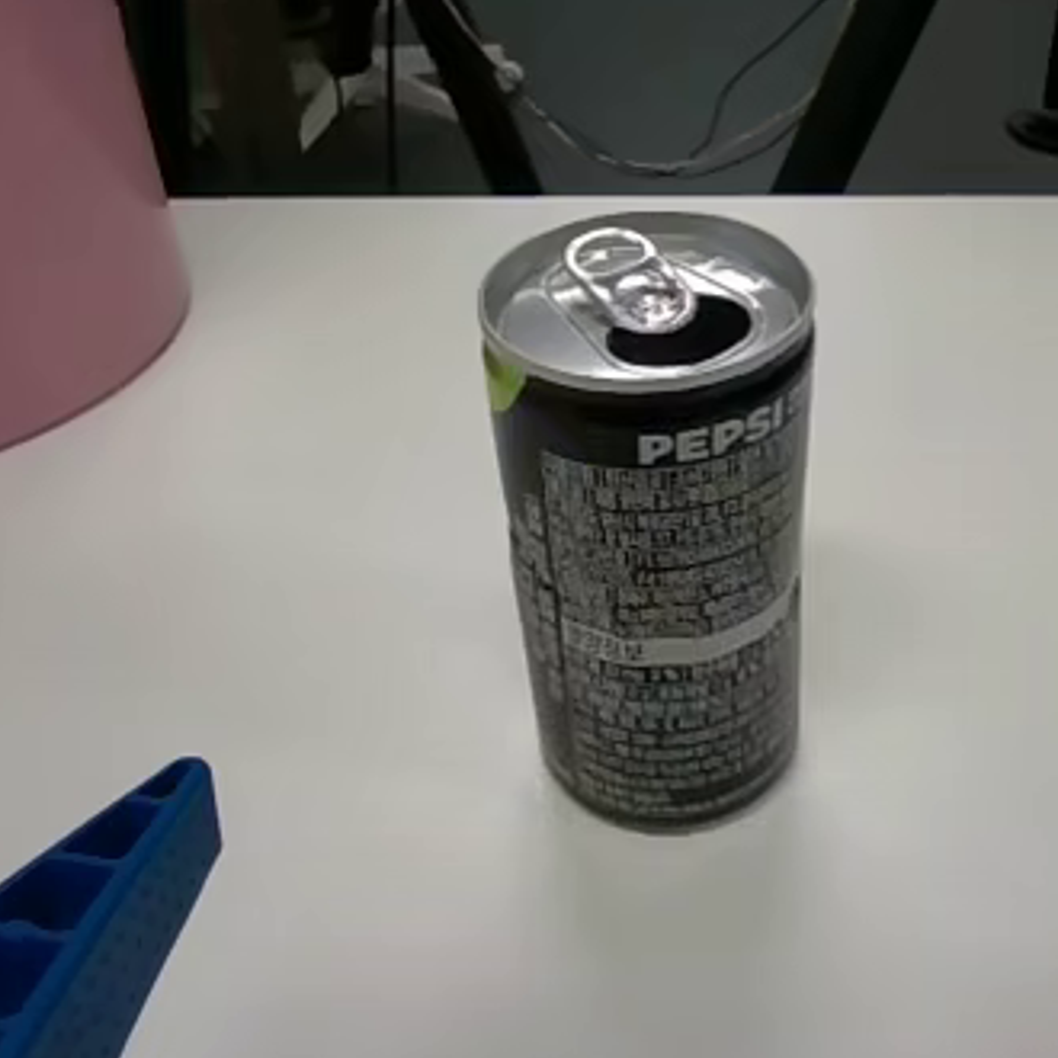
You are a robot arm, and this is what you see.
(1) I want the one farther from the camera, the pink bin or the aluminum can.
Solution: the pink bin
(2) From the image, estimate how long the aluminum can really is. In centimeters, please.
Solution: roughly 11.4 centimetres
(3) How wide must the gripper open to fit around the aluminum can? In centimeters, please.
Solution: roughly 4.9 centimetres
